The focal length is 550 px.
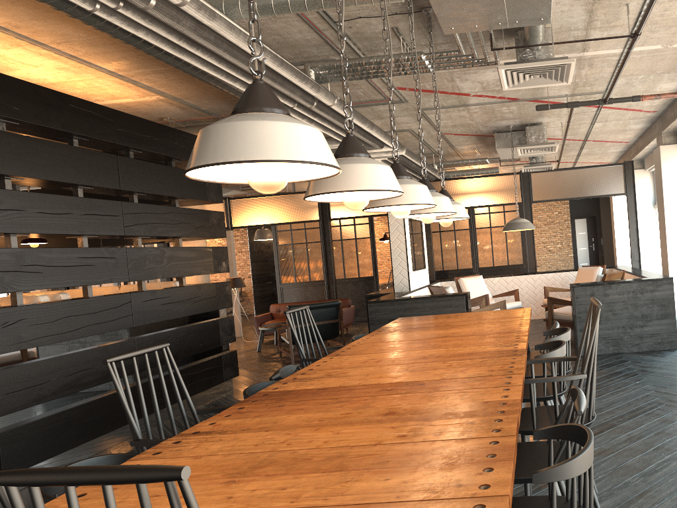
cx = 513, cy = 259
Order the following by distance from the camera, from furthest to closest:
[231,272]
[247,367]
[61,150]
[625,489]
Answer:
1. [231,272]
2. [247,367]
3. [61,150]
4. [625,489]

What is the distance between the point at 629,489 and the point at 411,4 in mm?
3059

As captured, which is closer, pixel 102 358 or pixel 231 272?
pixel 102 358

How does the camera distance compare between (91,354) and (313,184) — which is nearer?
(313,184)

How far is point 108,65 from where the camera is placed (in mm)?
4577

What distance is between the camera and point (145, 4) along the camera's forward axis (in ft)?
9.20

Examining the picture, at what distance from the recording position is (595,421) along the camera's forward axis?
403cm

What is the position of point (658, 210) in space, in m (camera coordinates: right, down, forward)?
(2.33, -0.79, 8.79)

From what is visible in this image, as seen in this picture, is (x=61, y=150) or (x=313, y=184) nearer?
(x=313, y=184)

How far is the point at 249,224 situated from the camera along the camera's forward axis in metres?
10.8

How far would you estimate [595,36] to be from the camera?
15.8 feet

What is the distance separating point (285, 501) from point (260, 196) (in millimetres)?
10596

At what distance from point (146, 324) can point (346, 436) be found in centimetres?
411

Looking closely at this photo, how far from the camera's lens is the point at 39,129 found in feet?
13.1

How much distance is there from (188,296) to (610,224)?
13002 millimetres

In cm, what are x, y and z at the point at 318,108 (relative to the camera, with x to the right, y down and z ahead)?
(-176, -137, 497)

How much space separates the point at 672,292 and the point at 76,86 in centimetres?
625

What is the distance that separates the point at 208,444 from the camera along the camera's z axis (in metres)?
1.70

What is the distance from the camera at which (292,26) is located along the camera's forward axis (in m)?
4.12

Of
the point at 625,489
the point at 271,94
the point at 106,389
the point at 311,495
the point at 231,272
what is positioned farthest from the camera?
the point at 231,272

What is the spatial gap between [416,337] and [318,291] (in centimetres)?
900

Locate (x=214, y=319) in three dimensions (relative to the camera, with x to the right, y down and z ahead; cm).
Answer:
(-318, 64, 586)

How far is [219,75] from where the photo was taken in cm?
395
